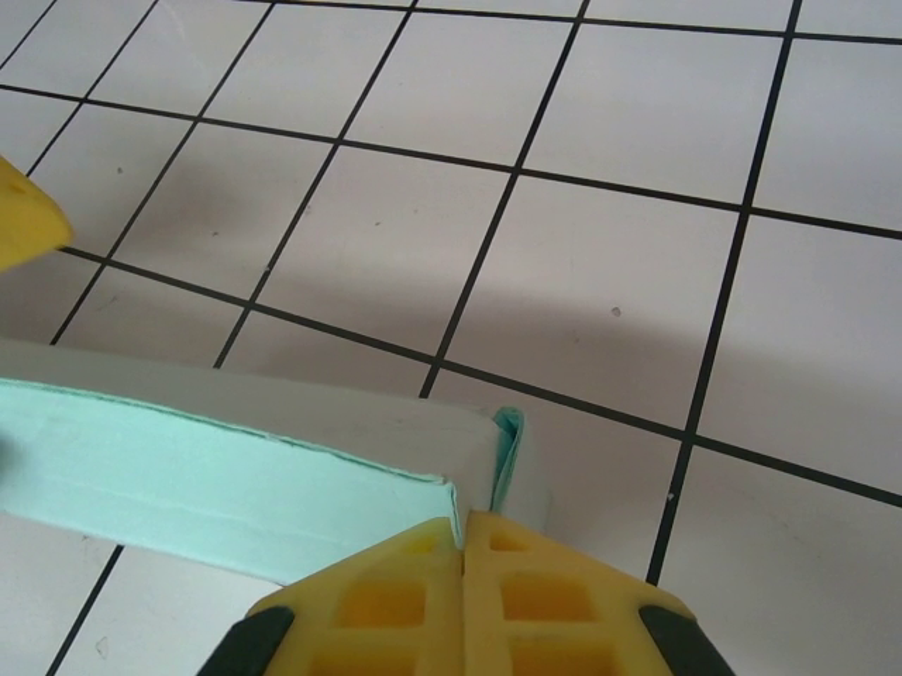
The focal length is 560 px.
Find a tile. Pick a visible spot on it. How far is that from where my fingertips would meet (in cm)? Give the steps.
Where the fingertips would meet: pixel (463, 549), depth ≈ 9.3 cm
Tile: pixel (668, 120), depth ≈ 25.3 cm
Forward = object depth - fingertip depth = 25.3 - 9.3 = 16.0 cm
Right of the fingertips ≈ 9.8 cm
Down from the fingertips ≈ -13.7 cm
Total distance = √(forward² + right² + down²) = √(16.0² + 9.8² + (-13.7)²) = 23.2 cm
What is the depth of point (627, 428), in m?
0.204
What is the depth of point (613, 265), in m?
0.231
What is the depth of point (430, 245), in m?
0.255
